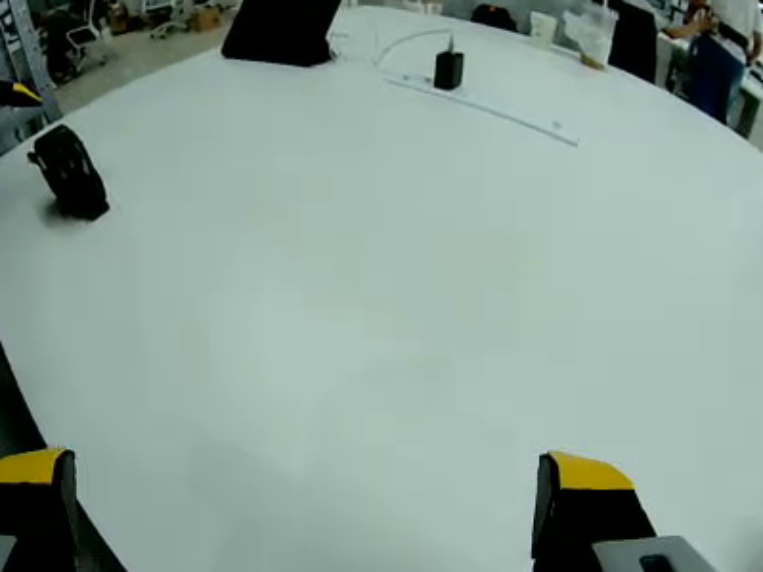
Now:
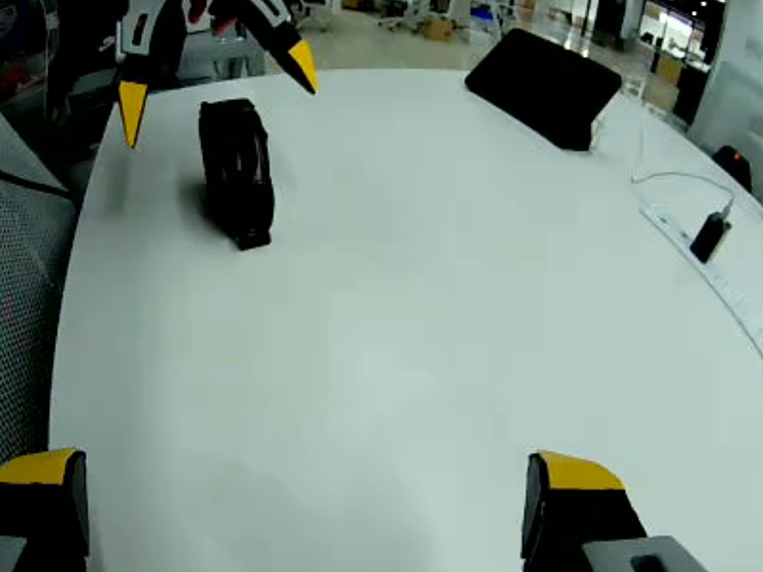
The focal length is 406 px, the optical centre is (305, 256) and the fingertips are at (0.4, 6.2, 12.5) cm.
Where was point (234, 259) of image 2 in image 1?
[92, 229]
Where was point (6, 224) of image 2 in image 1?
out of view
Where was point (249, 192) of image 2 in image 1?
[85, 183]
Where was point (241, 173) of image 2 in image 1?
[75, 169]
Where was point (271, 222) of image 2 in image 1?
[105, 195]
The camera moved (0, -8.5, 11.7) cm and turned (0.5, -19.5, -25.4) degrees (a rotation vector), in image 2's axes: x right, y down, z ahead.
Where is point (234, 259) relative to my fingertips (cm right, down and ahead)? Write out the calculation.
In image 1: (92, 229)
Lens distortion: too large to triangulate
Depth by eye ≈ 27.9 cm
Right of the camera = (x - centre x) · depth / focal length = (234 - 305) · 27.9 / 406 = -4.9 cm
Down from the camera = (y - centre y) · depth / focal length = (259 - 256) · 27.9 / 406 = 0.2 cm
Offset = (right, down, depth) - fingertips = (-4.9, 0.2, 27.9) - (0.4, 6.2, 12.5) = (-5.3, -6.0, 15.4) cm
Would closing now pinch that exact spot? no
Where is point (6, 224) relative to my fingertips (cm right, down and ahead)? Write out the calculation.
In image 1: out of view, so can't triangulate
Depth by eye ≈ 24.3 cm
Right of the camera ≈ -22.3 cm
Down from the camera ≈ -2.4 cm
Offset = (right, down, depth) - fingertips = (-22.3, -2.4, 24.3) - (0.4, 6.2, 12.5) = (-22.7, -8.6, 11.8) cm
Would closing now pinch that exact spot? no
